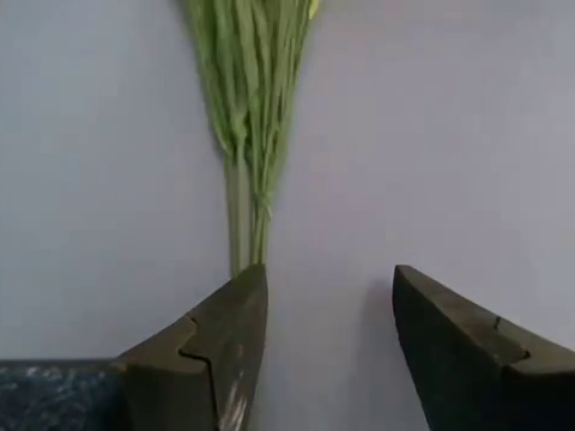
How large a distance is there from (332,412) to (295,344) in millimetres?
18

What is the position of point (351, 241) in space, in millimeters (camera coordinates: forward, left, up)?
(112, -19, -8)

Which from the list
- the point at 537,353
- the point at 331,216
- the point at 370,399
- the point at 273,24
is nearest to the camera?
the point at 537,353

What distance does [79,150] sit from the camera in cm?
12.8

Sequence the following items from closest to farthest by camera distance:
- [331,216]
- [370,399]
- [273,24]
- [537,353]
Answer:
[537,353], [370,399], [331,216], [273,24]

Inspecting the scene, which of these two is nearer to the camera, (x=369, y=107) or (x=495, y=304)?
(x=495, y=304)

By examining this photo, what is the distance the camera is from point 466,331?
2.62 inches

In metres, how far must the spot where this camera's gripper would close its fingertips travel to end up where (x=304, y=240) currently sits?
0.015

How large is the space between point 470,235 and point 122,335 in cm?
10.1

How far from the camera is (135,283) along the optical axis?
10.8cm

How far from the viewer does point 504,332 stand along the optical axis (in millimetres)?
66

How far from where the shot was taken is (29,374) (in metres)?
0.035

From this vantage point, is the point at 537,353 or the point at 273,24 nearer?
the point at 537,353

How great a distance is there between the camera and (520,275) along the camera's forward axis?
0.345 feet

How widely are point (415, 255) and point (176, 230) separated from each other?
0.229ft

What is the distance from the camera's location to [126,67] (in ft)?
0.469

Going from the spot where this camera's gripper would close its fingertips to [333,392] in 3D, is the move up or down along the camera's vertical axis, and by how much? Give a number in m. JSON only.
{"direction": "down", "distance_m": 0.025}

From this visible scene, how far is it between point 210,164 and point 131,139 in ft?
0.096

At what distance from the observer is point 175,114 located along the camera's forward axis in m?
0.133

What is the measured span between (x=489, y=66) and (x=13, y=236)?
0.169 meters

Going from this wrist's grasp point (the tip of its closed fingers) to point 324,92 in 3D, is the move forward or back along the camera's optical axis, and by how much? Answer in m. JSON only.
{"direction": "forward", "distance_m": 0.027}

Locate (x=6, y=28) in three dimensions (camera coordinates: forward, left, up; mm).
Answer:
(155, 112, 75)

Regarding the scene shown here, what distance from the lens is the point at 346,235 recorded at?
11.3 centimetres

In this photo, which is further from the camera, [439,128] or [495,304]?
[439,128]

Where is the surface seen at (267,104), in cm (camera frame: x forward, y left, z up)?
(12.9, 0.6, 3.7)

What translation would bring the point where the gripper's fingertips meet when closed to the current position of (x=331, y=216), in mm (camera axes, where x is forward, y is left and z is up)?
(7, 0, 19)

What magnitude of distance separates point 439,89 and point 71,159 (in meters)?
0.128
